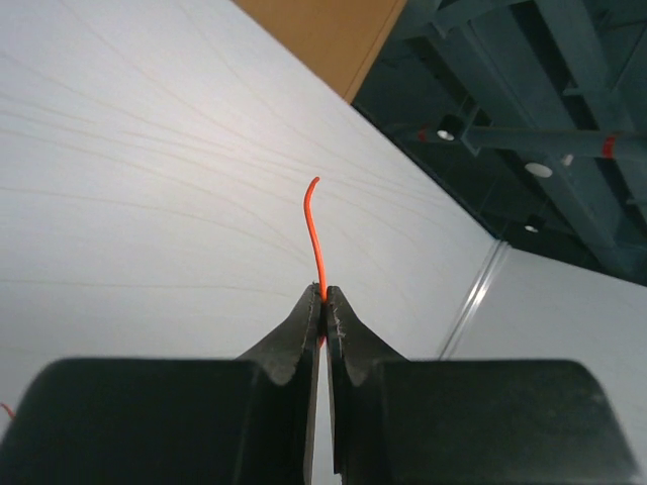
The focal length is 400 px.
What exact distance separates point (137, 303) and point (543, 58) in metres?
2.62

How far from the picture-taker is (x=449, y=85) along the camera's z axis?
9.073 ft

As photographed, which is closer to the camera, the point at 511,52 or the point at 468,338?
the point at 468,338

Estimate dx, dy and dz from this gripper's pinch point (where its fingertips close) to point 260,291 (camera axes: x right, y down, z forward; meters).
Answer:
(-0.101, 0.062, 0.513)

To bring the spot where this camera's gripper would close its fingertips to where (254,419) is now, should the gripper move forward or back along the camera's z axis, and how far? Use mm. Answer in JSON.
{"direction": "back", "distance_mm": 114}

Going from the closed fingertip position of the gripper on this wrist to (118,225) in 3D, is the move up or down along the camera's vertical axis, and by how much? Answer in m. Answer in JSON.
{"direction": "up", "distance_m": 0.042}

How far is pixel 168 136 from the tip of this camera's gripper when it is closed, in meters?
0.46

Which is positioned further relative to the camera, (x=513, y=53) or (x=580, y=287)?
(x=513, y=53)

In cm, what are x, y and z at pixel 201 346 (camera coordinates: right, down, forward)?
(-19.7, 16.4, 63.2)

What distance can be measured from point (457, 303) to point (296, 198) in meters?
0.51

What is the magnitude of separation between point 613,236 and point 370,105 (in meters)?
2.34

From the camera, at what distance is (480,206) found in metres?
3.77

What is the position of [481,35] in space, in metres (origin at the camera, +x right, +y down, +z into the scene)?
(0.823, -1.091, 2.054)

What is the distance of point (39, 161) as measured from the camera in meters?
0.47

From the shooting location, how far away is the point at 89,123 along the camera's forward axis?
485 mm

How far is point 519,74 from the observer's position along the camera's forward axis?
7.484 feet

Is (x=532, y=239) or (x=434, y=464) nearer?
(x=434, y=464)

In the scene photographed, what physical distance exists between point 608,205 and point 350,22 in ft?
9.08

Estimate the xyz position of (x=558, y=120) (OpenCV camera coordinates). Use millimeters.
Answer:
(1540, -812, 2580)

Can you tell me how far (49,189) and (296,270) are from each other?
374mm

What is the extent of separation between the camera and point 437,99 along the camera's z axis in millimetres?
2942

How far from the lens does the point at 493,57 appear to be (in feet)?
7.03

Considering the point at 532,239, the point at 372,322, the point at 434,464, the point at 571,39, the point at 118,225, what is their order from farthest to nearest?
the point at 532,239 > the point at 571,39 > the point at 372,322 > the point at 118,225 > the point at 434,464

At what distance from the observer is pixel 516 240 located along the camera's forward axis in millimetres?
3758

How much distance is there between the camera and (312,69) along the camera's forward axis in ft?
4.71

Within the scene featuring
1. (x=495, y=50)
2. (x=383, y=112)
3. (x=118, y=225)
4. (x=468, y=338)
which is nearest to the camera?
(x=118, y=225)

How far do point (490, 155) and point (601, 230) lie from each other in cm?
109.3
